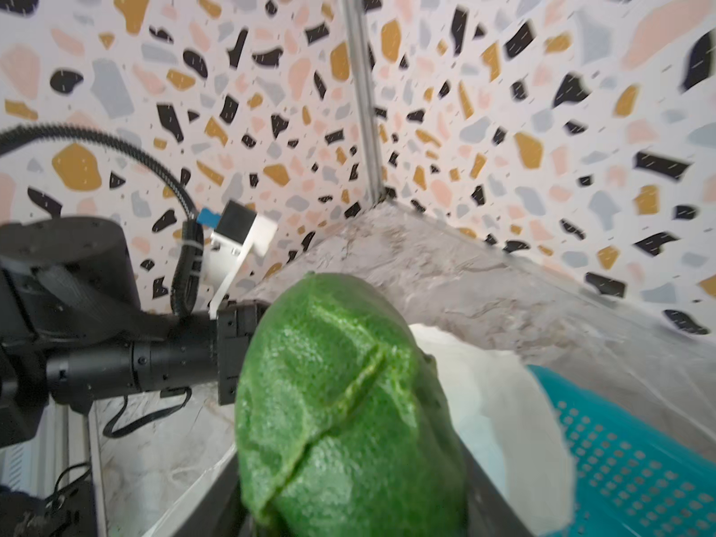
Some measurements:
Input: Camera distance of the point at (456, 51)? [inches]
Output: approximately 19.3 in
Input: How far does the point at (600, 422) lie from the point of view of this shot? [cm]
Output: approximately 28.8 cm
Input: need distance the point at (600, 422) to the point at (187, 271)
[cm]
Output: approximately 39.1 cm
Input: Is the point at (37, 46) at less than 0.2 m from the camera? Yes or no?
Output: no
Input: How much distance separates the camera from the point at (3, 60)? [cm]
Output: approximately 36.1 cm
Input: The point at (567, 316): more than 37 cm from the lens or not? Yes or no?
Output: yes
